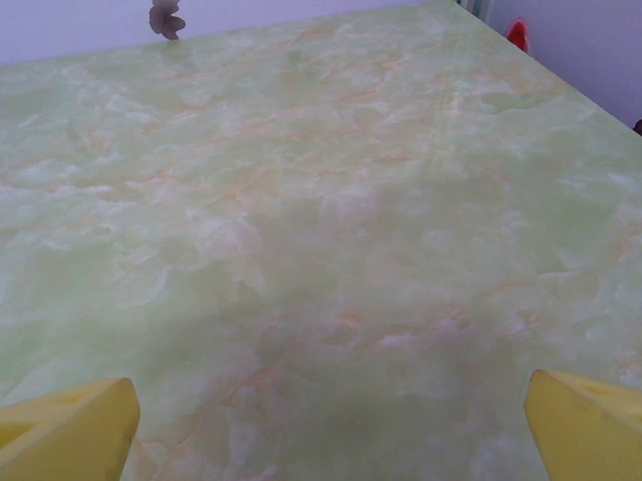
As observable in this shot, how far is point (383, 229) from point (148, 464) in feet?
0.488

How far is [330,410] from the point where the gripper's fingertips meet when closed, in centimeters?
6.7

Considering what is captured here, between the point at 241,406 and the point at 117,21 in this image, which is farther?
the point at 117,21

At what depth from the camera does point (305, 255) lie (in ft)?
0.668

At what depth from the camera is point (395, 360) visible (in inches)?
6.48

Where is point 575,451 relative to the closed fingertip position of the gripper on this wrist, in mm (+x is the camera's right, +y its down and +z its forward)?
(48, 5, -16)

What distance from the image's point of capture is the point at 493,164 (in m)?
0.244

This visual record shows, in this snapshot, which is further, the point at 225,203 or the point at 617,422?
the point at 225,203

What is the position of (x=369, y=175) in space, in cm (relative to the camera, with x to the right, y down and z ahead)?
(2.8, -4.0, 24.2)

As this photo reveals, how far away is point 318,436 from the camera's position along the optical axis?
0.146 meters

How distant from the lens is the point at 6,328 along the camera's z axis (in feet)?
0.598

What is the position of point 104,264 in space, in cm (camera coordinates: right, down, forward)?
(-11.6, 1.2, 20.5)

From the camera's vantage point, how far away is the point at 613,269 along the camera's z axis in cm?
19.0

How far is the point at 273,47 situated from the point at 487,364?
332mm

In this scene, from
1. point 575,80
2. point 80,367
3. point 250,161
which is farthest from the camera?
point 575,80

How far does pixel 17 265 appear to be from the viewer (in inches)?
8.16

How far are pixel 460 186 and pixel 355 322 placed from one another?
0.111 metres

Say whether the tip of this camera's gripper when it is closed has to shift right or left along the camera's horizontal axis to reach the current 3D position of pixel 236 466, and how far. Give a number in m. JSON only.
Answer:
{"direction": "left", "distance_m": 0.034}

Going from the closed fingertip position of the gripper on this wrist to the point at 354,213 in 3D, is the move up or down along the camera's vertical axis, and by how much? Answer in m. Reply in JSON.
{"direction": "up", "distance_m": 0.052}

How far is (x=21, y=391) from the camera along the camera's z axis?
0.532 feet

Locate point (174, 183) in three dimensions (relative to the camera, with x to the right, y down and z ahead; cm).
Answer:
(-9.4, -3.6, 24.5)

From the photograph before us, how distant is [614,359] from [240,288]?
16.7cm

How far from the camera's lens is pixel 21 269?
0.205m

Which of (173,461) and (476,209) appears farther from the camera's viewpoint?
(476,209)

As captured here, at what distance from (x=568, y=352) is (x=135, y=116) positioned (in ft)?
1.038

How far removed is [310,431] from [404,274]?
0.279 feet

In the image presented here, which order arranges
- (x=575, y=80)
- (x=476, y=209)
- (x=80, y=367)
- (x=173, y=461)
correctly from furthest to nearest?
(x=575, y=80)
(x=476, y=209)
(x=80, y=367)
(x=173, y=461)
